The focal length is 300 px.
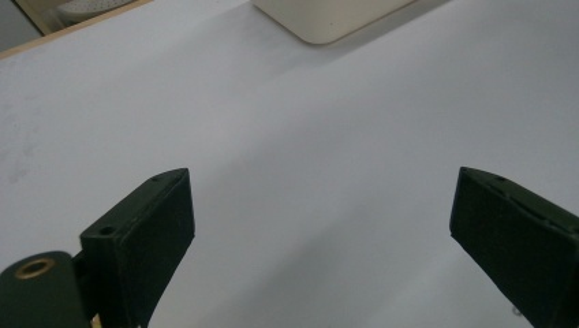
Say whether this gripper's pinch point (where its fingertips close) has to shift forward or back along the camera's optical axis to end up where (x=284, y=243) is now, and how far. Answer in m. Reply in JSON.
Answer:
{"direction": "forward", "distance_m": 0.042}

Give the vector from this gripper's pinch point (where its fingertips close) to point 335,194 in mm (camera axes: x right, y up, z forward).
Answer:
(16, -10, 56)

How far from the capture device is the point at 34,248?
0.554 ft

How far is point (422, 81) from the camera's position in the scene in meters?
0.217

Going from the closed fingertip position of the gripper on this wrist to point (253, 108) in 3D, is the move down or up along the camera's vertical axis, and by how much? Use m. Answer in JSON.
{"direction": "up", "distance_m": 0.048}

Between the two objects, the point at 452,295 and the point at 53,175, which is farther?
the point at 53,175

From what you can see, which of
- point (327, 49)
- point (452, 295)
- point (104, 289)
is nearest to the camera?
point (104, 289)

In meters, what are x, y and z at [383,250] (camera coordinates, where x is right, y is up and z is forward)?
(0.047, -0.043, 0.148)

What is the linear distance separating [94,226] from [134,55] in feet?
0.874

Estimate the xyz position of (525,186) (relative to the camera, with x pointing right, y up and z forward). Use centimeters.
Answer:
(12.8, -1.2, 16.0)

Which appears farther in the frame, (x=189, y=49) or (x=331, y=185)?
(x=189, y=49)

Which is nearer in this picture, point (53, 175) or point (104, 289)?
point (104, 289)

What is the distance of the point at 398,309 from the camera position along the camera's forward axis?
0.132m

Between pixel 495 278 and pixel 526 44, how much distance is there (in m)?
0.233

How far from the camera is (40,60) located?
29.1cm

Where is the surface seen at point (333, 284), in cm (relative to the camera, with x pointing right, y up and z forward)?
(2.1, -5.8, 14.1)

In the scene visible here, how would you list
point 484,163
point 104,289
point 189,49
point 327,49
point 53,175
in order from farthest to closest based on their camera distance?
point 189,49 → point 327,49 → point 53,175 → point 484,163 → point 104,289

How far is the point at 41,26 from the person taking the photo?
3.448ft

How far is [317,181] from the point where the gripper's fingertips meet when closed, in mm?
63

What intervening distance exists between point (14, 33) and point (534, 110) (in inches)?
56.61

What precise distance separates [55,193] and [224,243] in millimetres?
124

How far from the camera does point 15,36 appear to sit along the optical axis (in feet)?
3.345

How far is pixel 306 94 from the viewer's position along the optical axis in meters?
0.221

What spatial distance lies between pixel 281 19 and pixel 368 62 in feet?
0.285

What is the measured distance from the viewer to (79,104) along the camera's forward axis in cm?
24.3

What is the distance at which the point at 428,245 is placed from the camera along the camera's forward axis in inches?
5.79

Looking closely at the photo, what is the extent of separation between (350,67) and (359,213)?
12.7cm
